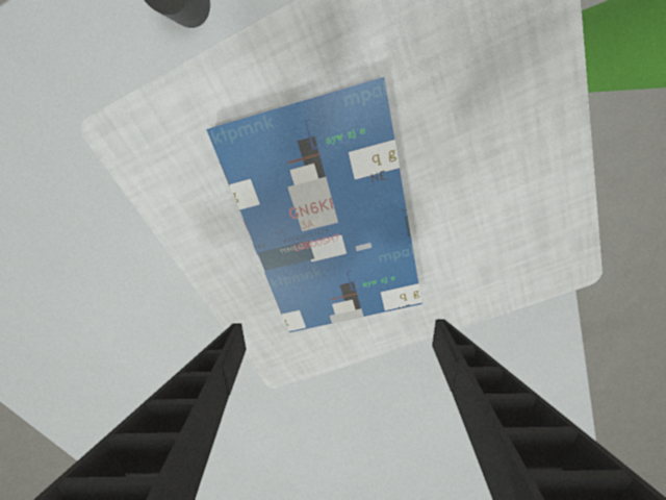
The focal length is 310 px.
> In this image, is the spot at pixel <83, 415> over 20 cm away from the camera?
yes
> In this image, is the book @ <324, 204> over 40 cm away from the camera?
no
> In this image, is the spot at pixel <85, 263> over 43 cm away from the camera?
no
